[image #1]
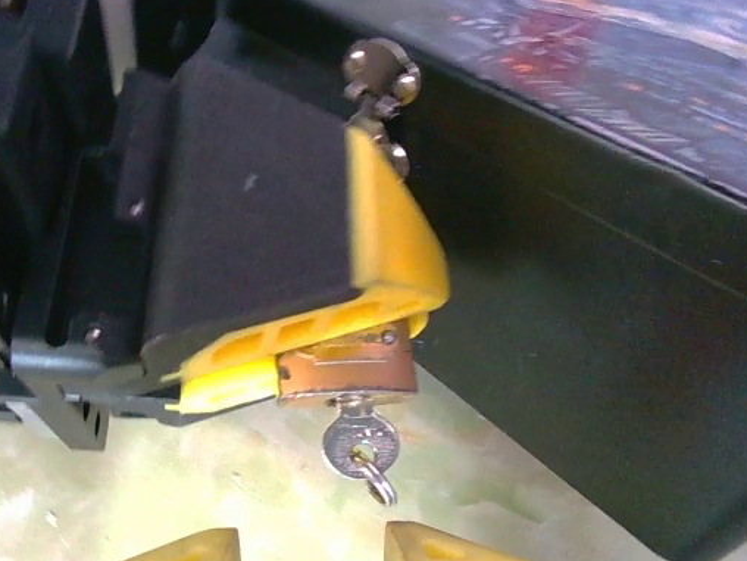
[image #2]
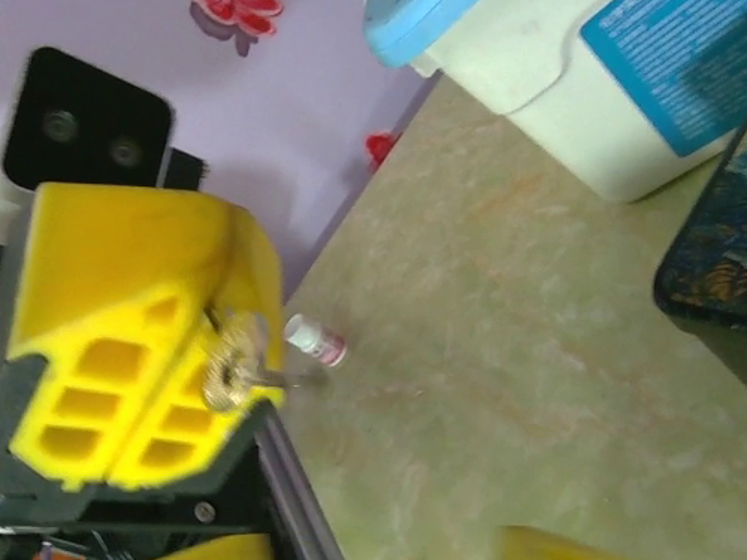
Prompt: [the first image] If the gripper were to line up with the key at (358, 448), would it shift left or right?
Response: right

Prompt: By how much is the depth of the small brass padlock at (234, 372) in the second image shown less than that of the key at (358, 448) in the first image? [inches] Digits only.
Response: 0.9

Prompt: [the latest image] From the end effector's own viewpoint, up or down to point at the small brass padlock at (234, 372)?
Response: up

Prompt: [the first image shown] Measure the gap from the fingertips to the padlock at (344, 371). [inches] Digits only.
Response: 1.5

